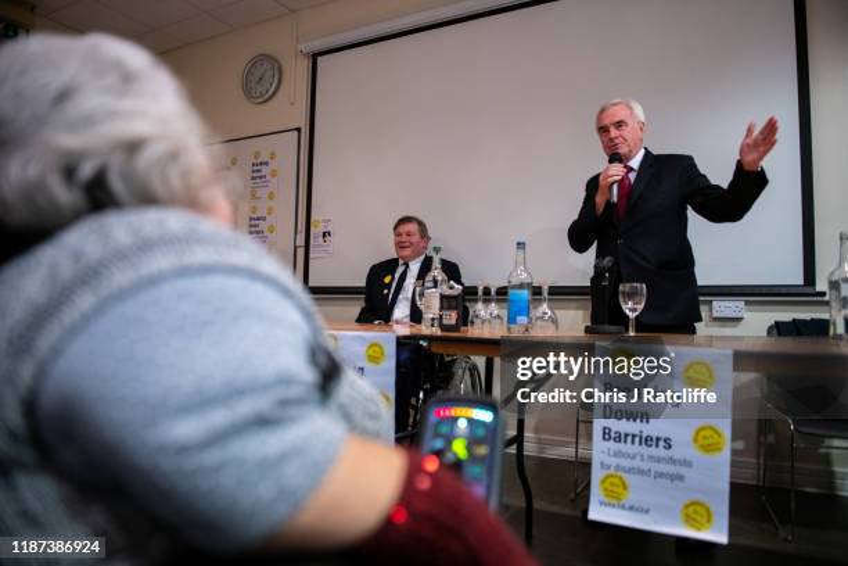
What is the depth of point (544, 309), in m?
1.96
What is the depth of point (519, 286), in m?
1.68
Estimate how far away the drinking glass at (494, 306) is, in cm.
205.1
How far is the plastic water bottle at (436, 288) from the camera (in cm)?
210.0
